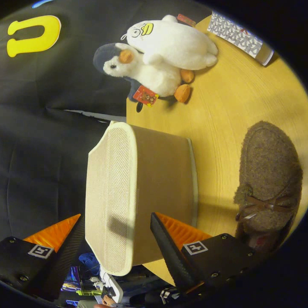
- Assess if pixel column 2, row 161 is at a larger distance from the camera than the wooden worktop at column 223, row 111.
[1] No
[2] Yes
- [2] Yes
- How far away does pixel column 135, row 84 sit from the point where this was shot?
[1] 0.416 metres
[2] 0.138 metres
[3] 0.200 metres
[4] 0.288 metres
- [4] 0.288 metres
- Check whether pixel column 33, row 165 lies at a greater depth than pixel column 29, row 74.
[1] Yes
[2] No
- [1] Yes
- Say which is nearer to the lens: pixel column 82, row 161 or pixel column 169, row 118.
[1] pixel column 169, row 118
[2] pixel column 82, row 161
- [1] pixel column 169, row 118
